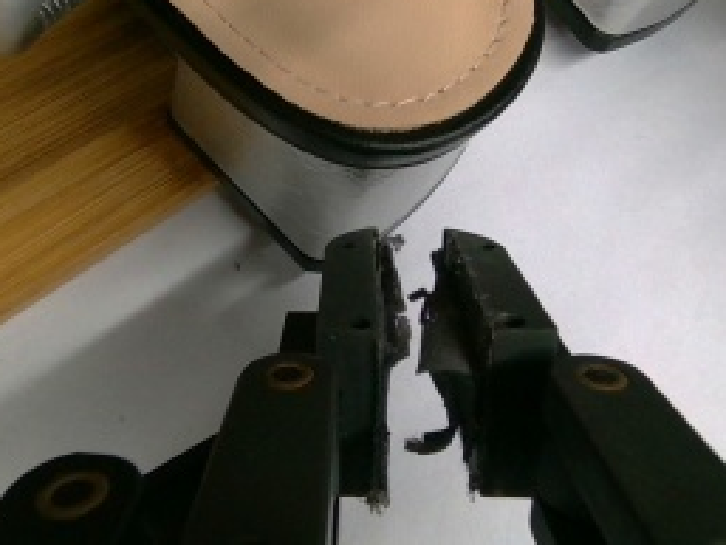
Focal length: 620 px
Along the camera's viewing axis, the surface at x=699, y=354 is 0.157 m out.
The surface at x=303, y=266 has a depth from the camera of 0.138 m.
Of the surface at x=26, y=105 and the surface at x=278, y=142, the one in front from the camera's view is the surface at x=278, y=142.
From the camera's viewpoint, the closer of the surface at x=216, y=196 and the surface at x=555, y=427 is the surface at x=555, y=427.
